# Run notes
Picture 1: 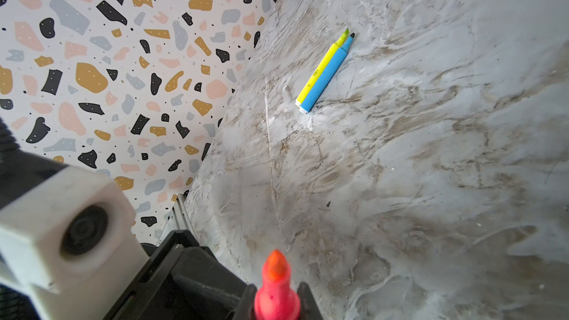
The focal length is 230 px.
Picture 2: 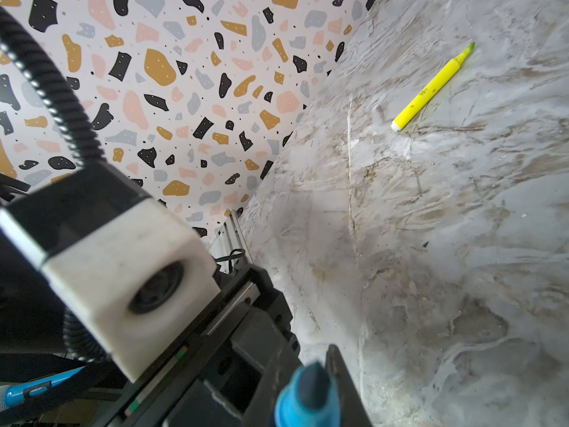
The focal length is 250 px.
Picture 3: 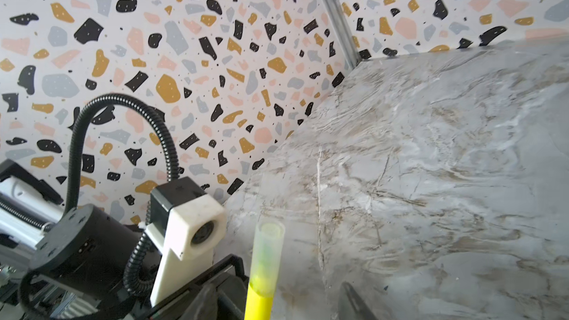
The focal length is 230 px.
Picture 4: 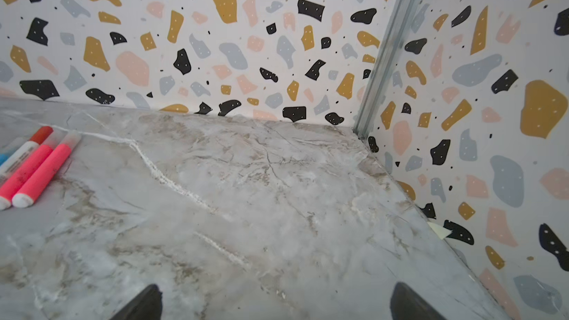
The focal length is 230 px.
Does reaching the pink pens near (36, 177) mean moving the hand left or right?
left
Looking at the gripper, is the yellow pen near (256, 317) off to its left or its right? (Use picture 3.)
left
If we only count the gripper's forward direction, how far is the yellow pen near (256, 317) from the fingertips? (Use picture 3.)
2 centimetres
